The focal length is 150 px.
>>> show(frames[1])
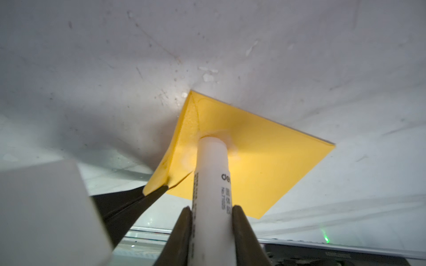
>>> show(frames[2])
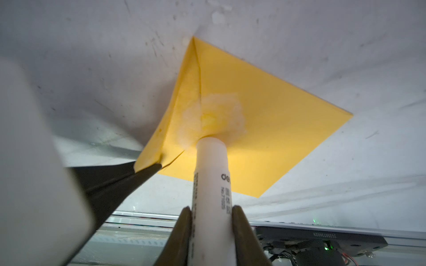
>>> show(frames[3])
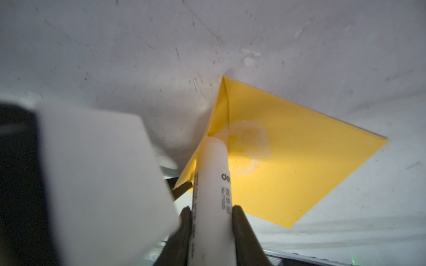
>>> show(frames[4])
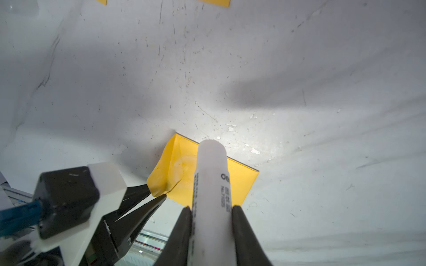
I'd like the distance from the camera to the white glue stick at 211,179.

About 3.6 inches.

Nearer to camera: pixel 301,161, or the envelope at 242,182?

Pixel 301,161.

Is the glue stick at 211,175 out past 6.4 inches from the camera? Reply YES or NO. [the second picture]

NO.

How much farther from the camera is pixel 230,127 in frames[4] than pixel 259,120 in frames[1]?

2.5 inches.

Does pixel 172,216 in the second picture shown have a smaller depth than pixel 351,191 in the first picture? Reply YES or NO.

NO.

